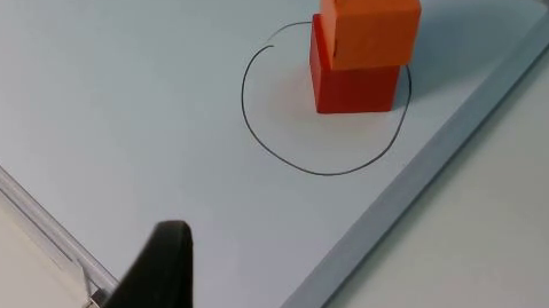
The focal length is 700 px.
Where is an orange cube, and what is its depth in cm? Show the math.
Location: (371, 7)
Opposite edges: (321, 15), (419, 7)
Size in the image = √((419 - 321)² + (15 - 7)²) = 98 px
Actual size ≈ 6.2 cm
Distance = focal length · actual size / size in the image = 700 · 6.2 / 98 = 44.3 cm
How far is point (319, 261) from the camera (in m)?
0.418
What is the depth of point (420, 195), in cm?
44.8
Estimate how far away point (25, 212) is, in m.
0.454
